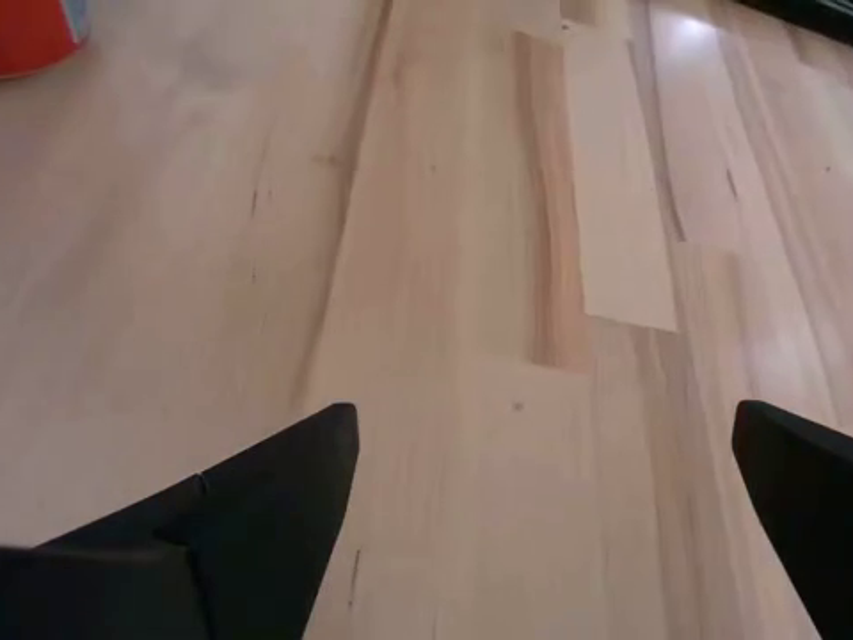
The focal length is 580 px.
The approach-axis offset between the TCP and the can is 10.0 centimeters.
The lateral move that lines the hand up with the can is 16.4 centimeters to the left.
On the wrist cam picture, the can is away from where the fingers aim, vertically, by 7.6 centimeters up.
